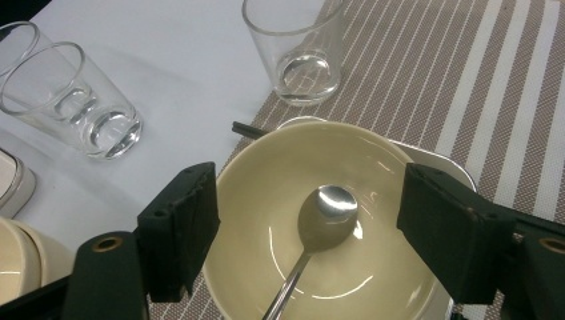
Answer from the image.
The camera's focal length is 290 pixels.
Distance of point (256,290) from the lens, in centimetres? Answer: roughly 16.8 centimetres
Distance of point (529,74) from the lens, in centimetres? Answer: roughly 23.6 centimetres
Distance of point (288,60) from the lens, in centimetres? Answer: roughly 21.5 centimetres
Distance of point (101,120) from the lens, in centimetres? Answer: roughly 24.1 centimetres
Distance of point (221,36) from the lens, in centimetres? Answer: roughly 33.3 centimetres
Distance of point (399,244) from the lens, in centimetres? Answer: roughly 17.3 centimetres
